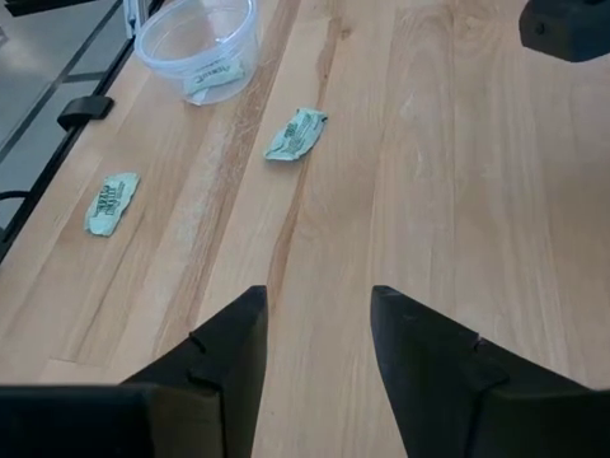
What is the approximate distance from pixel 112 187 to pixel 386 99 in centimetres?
21.9

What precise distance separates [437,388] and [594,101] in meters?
0.265

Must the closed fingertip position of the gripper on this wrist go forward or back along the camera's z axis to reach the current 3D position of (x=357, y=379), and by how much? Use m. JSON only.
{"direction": "forward", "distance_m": 0.092}

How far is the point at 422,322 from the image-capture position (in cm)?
8.3

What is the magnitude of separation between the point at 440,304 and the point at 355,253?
0.054 m

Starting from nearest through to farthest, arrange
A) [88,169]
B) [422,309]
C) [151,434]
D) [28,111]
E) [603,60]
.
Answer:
[151,434] → [422,309] → [603,60] → [88,169] → [28,111]

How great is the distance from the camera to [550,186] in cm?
23.6

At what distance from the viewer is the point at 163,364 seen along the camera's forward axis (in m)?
0.063

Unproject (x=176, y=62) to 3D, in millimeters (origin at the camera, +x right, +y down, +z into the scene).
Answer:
(-96, -122, 298)

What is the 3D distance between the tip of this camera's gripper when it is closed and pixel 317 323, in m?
0.116

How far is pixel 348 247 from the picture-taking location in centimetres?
24.3

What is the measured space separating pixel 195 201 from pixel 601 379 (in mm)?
247

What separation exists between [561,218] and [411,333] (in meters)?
0.185

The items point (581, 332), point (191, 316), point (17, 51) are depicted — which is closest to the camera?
point (581, 332)

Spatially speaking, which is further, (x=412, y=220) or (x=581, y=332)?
(x=412, y=220)

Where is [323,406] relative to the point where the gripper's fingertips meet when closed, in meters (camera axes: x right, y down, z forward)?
(0.005, 0.066, 0.088)

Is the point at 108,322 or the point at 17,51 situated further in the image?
the point at 17,51

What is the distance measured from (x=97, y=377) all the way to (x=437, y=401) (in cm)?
22.1

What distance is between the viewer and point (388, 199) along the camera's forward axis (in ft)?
0.838

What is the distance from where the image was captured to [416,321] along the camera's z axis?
8.4cm

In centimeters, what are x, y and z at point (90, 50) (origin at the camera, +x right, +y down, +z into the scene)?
(-126.6, -105.5, 234.6)

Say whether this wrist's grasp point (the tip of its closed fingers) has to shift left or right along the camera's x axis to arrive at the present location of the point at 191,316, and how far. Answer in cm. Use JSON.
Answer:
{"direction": "left", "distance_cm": 7.1}

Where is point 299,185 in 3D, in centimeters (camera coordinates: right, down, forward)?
(-0.4, -2.9, 27.8)

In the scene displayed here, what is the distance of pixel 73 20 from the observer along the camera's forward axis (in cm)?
264.8

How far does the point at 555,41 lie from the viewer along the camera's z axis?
0.182 m

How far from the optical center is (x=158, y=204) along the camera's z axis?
0.977 feet
